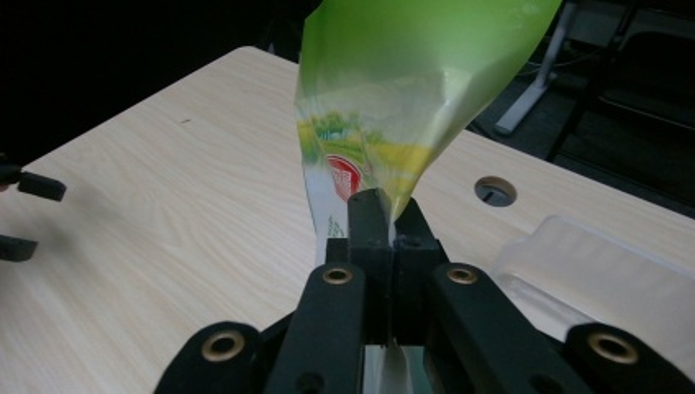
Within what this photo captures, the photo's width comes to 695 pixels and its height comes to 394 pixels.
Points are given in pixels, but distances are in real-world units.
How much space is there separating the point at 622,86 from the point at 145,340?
1.119 m

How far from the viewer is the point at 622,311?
30.8 centimetres

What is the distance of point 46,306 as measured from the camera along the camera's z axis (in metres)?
0.362

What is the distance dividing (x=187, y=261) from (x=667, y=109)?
1.078 m

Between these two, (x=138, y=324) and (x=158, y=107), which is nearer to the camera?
(x=138, y=324)

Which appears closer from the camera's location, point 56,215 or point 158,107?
point 56,215

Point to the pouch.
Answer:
[394,107]

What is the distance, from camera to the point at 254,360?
5.6cm

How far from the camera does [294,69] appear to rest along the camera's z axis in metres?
0.628

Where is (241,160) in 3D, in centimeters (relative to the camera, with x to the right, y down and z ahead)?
(-14.3, -5.0, 48.7)

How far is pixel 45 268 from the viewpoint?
1.285 feet

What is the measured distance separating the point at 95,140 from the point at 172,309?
1.095 feet

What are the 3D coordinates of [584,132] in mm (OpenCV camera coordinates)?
(905, -245, 1348)

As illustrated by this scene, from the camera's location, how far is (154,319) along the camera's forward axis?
0.348 metres

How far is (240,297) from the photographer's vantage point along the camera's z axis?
35.7 cm

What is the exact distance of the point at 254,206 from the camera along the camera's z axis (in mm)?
433

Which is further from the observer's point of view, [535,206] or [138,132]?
[138,132]
